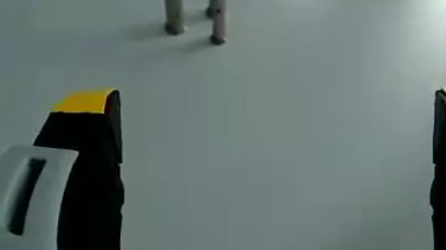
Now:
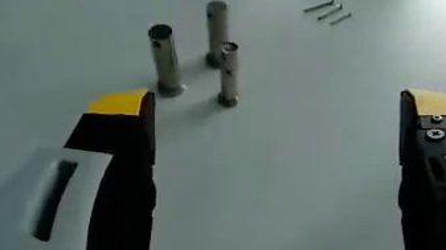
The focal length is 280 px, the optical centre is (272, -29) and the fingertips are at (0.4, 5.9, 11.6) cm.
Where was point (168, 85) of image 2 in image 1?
[174, 26]
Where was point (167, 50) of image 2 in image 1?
out of view
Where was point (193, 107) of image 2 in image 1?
[190, 43]
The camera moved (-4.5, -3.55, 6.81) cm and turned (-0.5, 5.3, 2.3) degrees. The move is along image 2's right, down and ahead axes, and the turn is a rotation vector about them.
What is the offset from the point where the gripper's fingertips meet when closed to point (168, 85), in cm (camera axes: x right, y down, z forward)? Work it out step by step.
Same point in image 1: (174, 26)
Lens distortion: too large to triangulate
Depth ≈ 21.1 cm
Right of the camera ≈ -8.8 cm
Down from the camera ≈ 9.7 cm
Offset = (right, down, depth) - fingertips = (-8.8, 9.7, 21.1) - (0.4, 5.9, 11.6) = (-9.2, 3.8, 9.5) cm
Between the fingers? no
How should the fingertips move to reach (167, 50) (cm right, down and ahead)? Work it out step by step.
Same point in image 1: out of view, so can't triangulate
Depth ≈ 19.6 cm
Right of the camera ≈ -8.0 cm
Down from the camera ≈ 6.1 cm
Offset = (right, down, depth) - fingertips = (-8.0, 6.1, 19.6) - (0.4, 5.9, 11.6) = (-8.4, 0.2, 8.0) cm
Between the fingers? no
